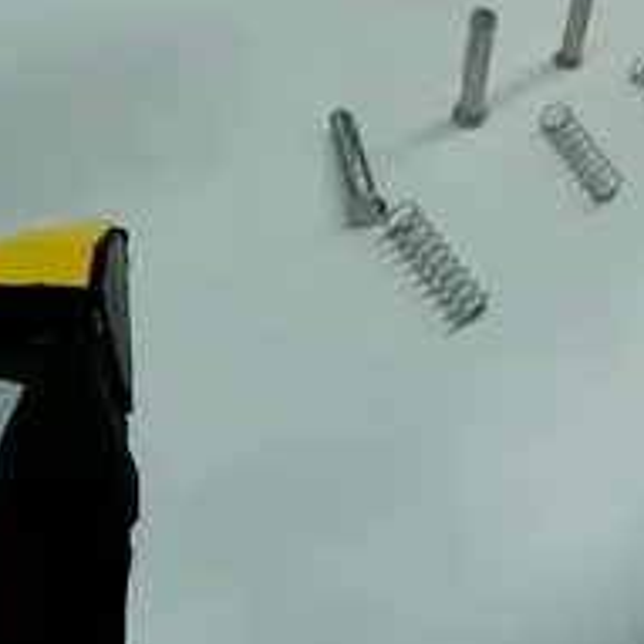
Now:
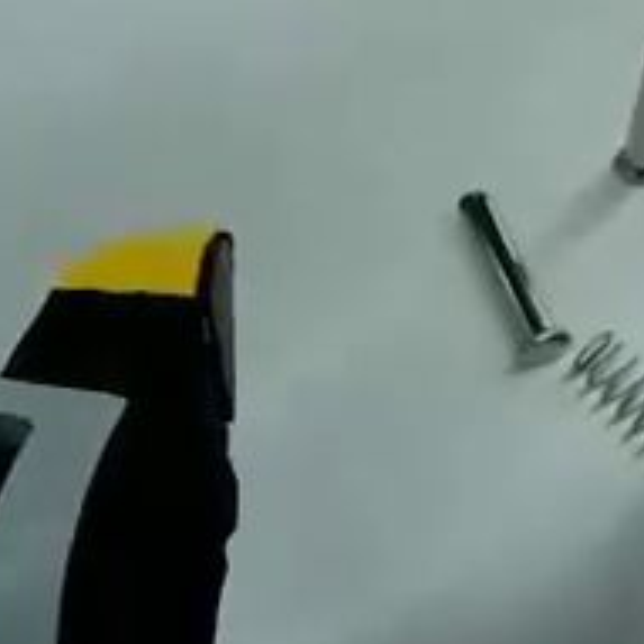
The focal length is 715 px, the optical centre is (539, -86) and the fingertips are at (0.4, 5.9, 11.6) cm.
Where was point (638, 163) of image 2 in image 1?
[468, 112]
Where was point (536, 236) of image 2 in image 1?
[380, 146]
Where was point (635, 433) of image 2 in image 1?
[423, 282]
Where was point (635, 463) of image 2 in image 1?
[420, 302]
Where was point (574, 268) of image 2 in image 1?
[404, 169]
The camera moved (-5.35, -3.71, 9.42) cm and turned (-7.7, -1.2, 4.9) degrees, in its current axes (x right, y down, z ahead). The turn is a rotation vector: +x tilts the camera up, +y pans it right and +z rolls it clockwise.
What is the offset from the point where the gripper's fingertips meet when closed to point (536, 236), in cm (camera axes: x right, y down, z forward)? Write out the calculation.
Same point in image 1: (380, 146)
Lens distortion: large, but it mostly cancels out here
With the camera's turn undone = (380, 146) rotated by (7.7, 1.2, -4.9) degrees = (416, 54)
Disparity in y = 54 − 236 = -182 px
Pixels from centre = 54 − (-86) = 140 px
Depth = (focal length × move down − pixels from centre × move ahead) / disparity = (715 × (-3.71) − 140 × 9.42) / (-182) = (-2652.65 − 1318.8) / (-182) = -3971.45 / (-182) = 21.8 cm
Right of the camera ≈ -0.1 cm
Down from the camera ≈ 10.6 cm
From the fingertips = (right, down, depth) − fingertips = (-0.1, 10.6, 21.8) − (0.4, 5.9, 11.6) = (-0.5, 4.7, 10.2) cm
Between the fingers? no
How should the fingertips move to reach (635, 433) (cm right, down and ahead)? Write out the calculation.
Same point in image 1: (423, 282)
Lens distortion: too large to triangulate
Depth by eye ≈ 15.8 cm
Right of the camera ≈ 2.7 cm
Down from the camera ≈ 14.3 cm
From the fingertips = (right, down, depth) − fingertips = (2.7, 14.3, 15.8) − (0.4, 5.9, 11.6) = (2.3, 8.4, 4.2) cm
Between the fingers? no
